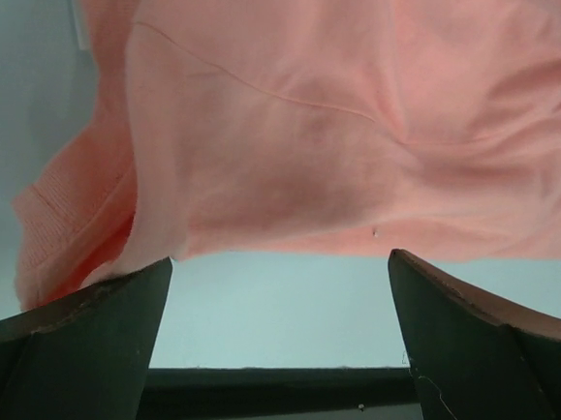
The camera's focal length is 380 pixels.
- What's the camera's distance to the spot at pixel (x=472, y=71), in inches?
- 7.1 in
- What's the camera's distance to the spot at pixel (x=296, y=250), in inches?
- 7.5 in
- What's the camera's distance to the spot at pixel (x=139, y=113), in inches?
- 5.1 in
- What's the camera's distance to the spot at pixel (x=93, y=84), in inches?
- 5.1 in
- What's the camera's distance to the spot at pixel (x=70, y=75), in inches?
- 5.0 in
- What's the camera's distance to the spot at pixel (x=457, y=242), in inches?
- 8.9 in
